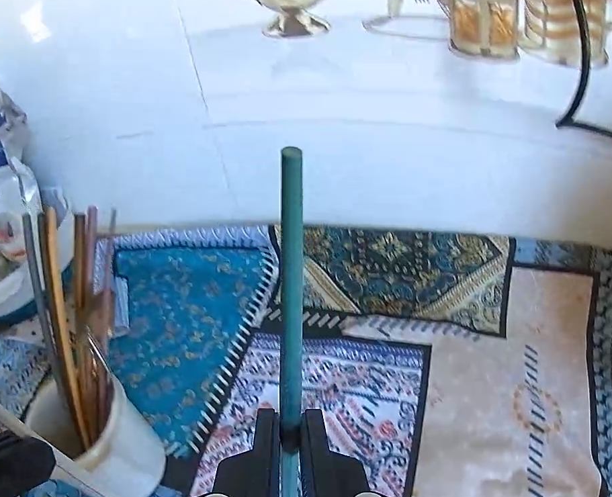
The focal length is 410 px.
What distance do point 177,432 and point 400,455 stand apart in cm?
19.4

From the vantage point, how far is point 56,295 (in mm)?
268

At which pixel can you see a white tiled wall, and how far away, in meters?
[106, 12], 0.318 meters

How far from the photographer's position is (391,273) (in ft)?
1.38

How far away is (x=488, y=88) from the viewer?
0.29 meters

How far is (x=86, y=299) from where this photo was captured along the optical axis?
264mm

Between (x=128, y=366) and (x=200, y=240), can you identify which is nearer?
(x=128, y=366)

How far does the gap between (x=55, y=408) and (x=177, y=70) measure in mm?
314

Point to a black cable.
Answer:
[585,66]

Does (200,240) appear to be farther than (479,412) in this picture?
Yes

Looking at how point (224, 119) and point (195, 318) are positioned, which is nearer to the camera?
point (224, 119)

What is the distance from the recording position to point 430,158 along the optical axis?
0.35 m

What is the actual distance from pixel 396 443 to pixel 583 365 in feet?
0.67

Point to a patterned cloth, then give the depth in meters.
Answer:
[495, 361], 0.341 meters

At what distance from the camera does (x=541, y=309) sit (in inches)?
14.31

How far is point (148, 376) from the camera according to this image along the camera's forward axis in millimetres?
377

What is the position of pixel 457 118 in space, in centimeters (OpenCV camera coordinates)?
(12.4, -11.1, 31.6)

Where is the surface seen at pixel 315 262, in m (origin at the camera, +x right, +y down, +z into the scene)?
(0.010, 0.015, 0.444)

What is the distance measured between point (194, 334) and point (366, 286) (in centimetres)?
18.7

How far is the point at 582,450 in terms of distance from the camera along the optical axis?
25.8 cm
